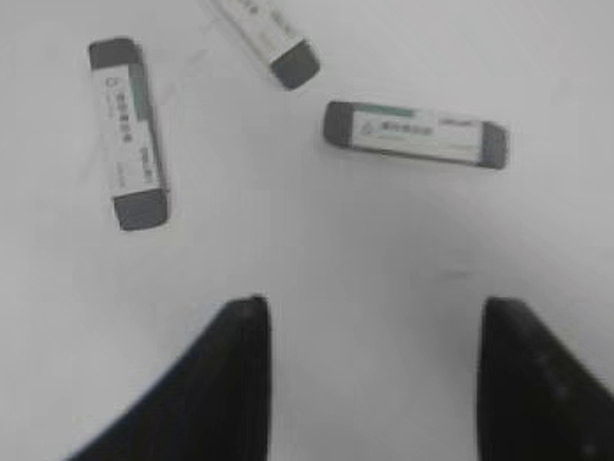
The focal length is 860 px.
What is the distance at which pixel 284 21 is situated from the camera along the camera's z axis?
11.80 inches

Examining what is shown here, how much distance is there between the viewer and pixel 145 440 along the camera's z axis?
8.5 centimetres

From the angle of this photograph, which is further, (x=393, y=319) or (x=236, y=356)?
(x=393, y=319)

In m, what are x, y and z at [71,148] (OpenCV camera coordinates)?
(-0.081, -0.028, 0.301)

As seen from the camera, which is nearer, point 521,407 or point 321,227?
point 521,407

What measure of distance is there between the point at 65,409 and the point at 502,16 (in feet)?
0.66

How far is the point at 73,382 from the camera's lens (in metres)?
0.29

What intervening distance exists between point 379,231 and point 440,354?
0.05 metres

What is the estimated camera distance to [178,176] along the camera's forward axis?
301 mm

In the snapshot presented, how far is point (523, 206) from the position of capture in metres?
0.30

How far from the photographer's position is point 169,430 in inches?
3.42

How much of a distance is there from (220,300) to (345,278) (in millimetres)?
42

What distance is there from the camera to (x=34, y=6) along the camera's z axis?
0.31m

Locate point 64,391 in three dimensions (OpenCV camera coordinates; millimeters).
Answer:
(-77, 50, 289)

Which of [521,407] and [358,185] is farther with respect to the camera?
[358,185]

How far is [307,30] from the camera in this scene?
31.0cm

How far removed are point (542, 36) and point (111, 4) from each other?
15.8cm

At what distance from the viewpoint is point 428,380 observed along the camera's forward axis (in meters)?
0.29

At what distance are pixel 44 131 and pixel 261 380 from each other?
0.702ft

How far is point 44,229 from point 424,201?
129 mm

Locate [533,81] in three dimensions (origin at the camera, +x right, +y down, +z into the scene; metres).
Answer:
(0.083, -0.054, 0.309)
